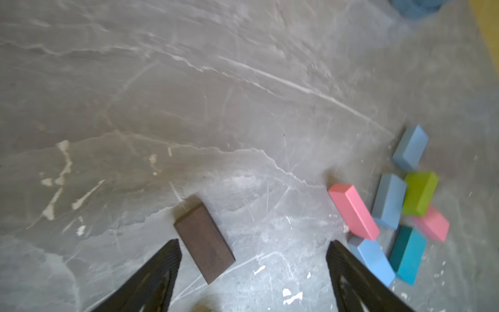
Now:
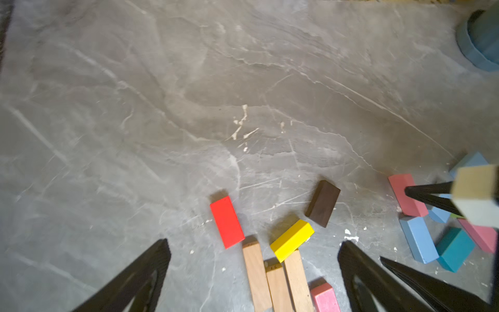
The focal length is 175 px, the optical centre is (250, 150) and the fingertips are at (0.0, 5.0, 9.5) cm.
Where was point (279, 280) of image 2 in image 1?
out of view
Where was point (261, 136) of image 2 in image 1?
[112, 193]
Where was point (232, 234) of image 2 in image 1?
out of view
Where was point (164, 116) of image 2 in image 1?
out of view
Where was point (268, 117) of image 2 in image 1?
[121, 153]
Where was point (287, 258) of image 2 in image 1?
out of view
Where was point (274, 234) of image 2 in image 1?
out of view
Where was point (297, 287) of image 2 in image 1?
out of view
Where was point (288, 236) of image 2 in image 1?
out of view
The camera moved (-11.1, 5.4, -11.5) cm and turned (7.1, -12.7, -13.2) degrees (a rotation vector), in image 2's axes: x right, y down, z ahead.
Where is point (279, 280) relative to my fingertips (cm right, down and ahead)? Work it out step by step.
In image 1: out of view, so can't triangulate
Depth by eye ≈ 23.7 cm
Right of the camera ≈ 3.9 cm
Down from the camera ≈ 16.5 cm
From the fingertips = (right, down, depth) - fingertips = (3.9, 16.5, 23.7) - (0.0, 5.0, 9.5) = (3.9, 11.5, 14.2) cm
Is that point where the fingertips would close? no
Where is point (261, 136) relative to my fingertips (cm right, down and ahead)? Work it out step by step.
In image 1: (112, 193)
Lens distortion: small
With the camera's turn undone = (112, 193) rotated by (-7.1, 12.7, 13.2) degrees = (156, 184)
Disparity in x = 156 - 261 = -105 px
Pixels from centre = 156 - 250 = -94 px
Depth = (focal length · move right - pixels from centre · move ahead) / disparity = (175 · (-11.1) - (-94) · (-11.5)) / (-105) = (-1942.5 - 1081) / (-105) = -3023.5 / (-105) = 28.8 cm
Right of the camera = (x - centre x) · depth / focal length = (261 - 250) · 28.8 / 175 = 1.8 cm
Down from the camera = (y - centre y) · depth / focal length = (136 - 150) · 28.8 / 175 = -2.3 cm
From the fingertips = (right, down, depth) - fingertips = (1.8, -2.3, 28.8) - (0.0, 5.0, 9.5) = (1.8, -7.3, 19.3) cm
Is that point where the fingertips would close? no
